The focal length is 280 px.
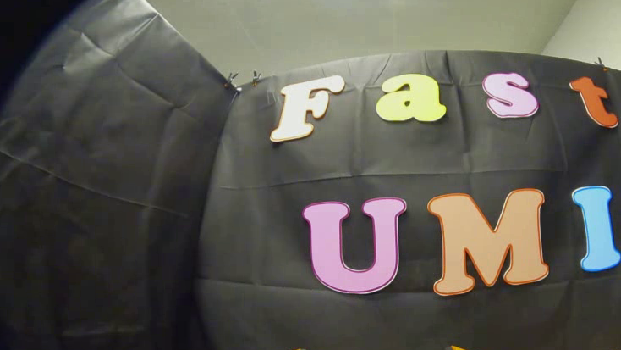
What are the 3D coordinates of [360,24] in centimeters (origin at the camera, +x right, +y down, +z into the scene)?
(26.6, -126.9, 165.7)

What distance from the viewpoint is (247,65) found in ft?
6.982

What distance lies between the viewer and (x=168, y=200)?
0.800 meters

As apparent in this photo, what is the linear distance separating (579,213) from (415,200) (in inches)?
18.39

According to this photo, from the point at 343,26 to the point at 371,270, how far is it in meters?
1.870

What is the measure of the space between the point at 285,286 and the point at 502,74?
42.44 inches

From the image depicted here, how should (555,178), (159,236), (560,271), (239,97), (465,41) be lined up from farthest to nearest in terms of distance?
(465,41), (239,97), (159,236), (555,178), (560,271)

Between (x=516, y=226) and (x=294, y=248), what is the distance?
63.0 cm

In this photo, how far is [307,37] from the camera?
1.843m

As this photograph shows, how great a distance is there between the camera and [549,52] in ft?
3.636

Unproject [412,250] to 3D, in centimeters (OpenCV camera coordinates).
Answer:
(25.7, 21.7, 62.1)

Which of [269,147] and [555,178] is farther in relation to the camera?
[269,147]

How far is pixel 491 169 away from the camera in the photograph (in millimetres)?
605

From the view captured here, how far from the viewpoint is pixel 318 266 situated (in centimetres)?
71.0

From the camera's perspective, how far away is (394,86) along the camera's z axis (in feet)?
2.942

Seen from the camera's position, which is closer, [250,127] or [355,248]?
[355,248]

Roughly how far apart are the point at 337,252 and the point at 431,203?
11.77 inches

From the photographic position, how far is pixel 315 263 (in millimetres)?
719

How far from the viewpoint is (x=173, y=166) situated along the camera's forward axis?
2.756 feet

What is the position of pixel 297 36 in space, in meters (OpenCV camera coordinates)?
(-0.178, -1.228, 1.837)

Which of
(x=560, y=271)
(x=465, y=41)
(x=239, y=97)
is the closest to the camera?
(x=560, y=271)

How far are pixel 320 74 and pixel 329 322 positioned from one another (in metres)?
1.076

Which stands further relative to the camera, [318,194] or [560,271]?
[318,194]
